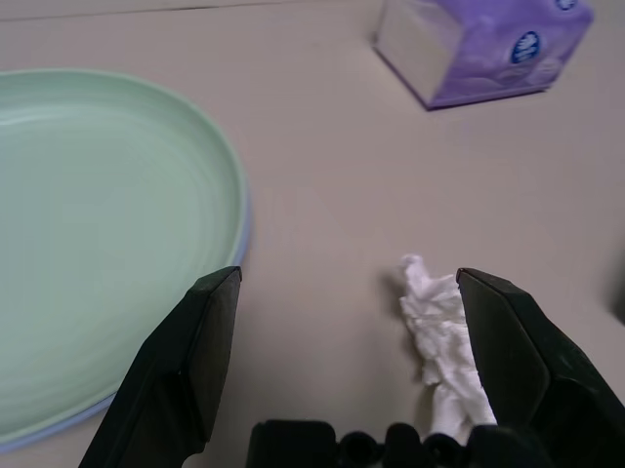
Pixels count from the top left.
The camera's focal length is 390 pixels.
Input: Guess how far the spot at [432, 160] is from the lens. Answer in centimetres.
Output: 25 centimetres.
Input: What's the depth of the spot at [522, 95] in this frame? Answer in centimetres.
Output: 31 centimetres.
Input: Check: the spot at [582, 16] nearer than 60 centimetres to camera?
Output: Yes.
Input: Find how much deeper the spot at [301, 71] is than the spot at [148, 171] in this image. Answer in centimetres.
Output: 9 centimetres.
